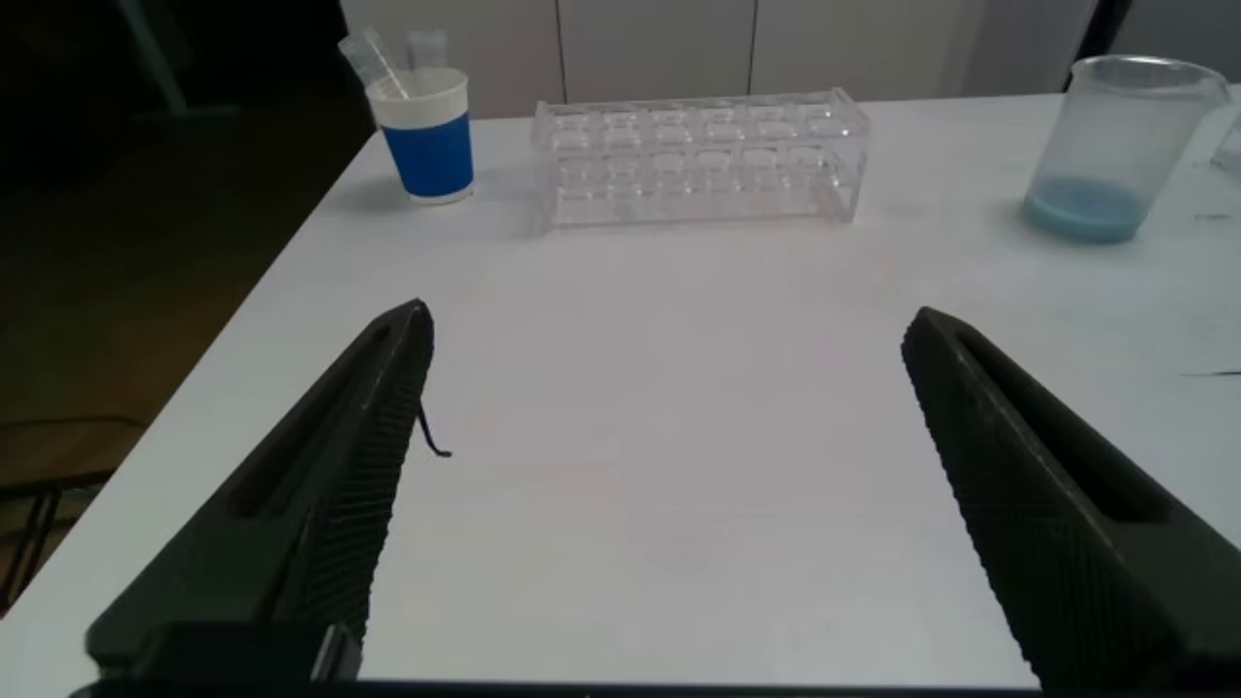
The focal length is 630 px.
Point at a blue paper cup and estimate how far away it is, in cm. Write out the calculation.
Position in the image: (423, 119)
Opposite edges: (415, 71), (424, 202)
Apparent size = sqrt((424 - 415)^2 + (202 - 71)^2) = 131 px
Real size: about 10.4 cm
Depth = focal length * real size / apparent size = 630 * 10.4 / 131 = 50.0 cm
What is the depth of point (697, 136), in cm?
45.1
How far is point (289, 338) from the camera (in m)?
0.397
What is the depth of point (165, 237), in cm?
211.9
